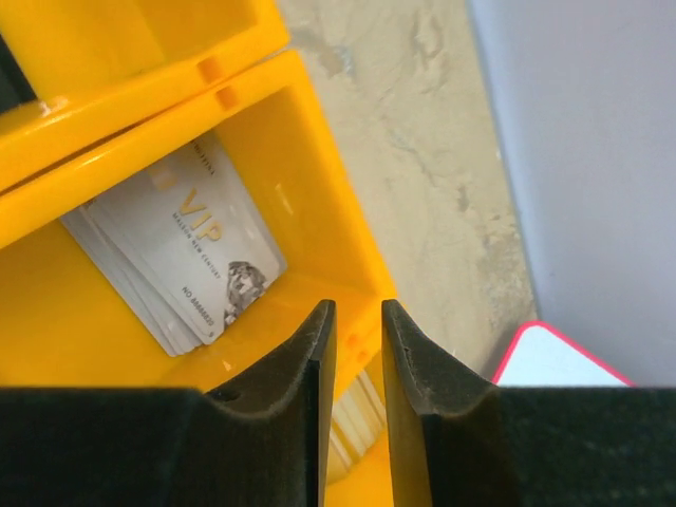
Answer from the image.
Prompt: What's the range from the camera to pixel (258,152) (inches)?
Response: 7.9 inches

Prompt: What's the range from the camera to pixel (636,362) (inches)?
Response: 19.4 inches

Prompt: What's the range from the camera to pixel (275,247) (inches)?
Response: 9.8 inches

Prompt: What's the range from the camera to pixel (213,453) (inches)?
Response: 1.7 inches

